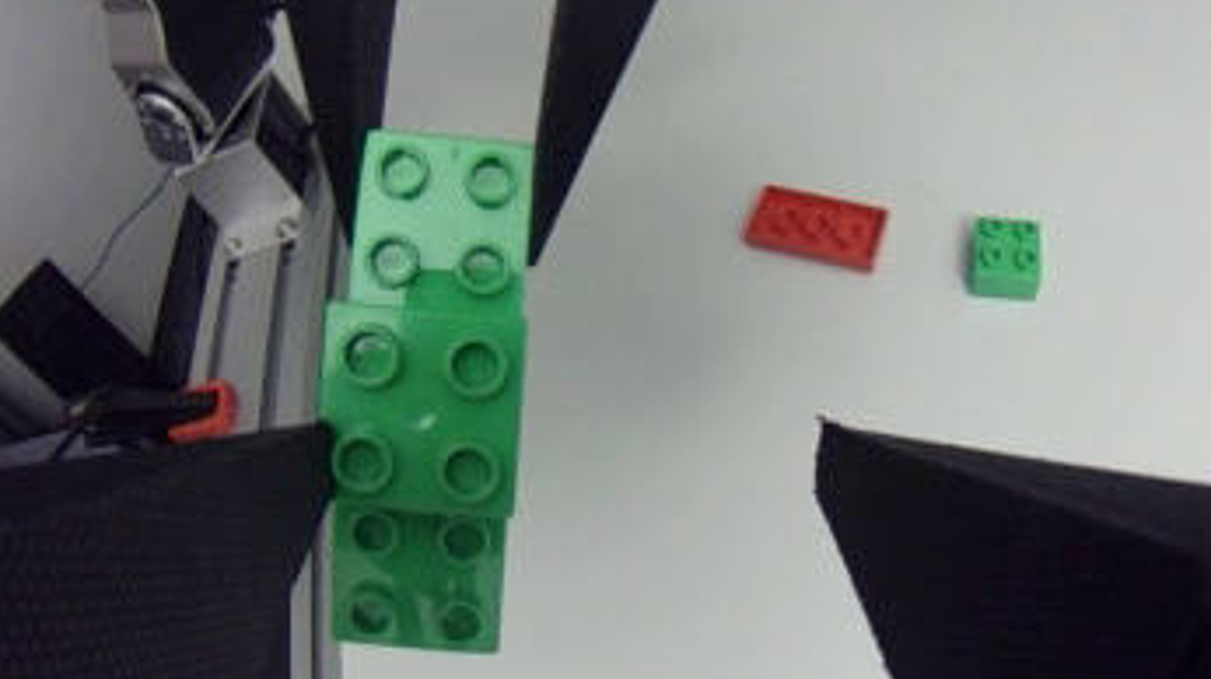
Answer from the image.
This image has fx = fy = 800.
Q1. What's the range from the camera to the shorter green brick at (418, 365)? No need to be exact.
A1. It's about 125 millimetres away.

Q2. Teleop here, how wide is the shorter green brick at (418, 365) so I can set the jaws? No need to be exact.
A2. That'd be about 33 millimetres.

